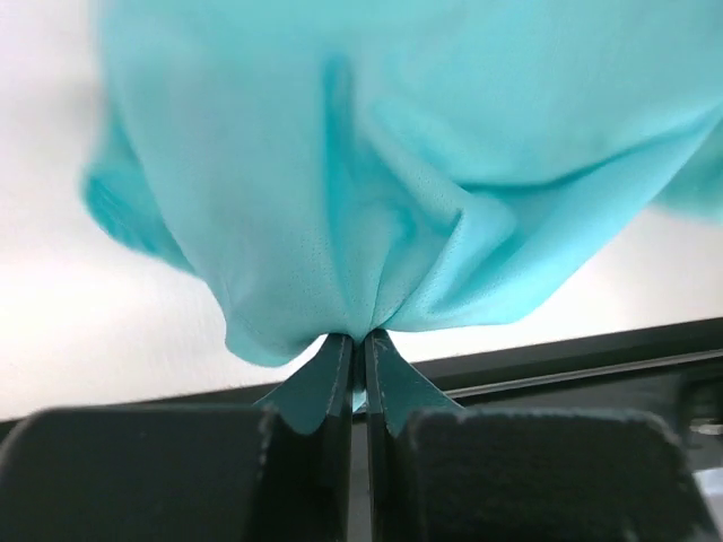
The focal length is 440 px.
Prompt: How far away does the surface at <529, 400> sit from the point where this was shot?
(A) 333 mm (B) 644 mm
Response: (A)

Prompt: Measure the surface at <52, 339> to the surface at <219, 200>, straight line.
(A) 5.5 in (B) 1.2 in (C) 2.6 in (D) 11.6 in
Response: (A)

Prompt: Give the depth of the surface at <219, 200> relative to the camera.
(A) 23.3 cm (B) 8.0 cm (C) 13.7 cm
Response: (A)

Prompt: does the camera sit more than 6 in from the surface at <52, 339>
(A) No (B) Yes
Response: (B)

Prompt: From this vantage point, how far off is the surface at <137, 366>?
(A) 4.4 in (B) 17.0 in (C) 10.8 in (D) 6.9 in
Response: (C)

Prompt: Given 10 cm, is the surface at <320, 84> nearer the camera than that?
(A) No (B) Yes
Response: (A)

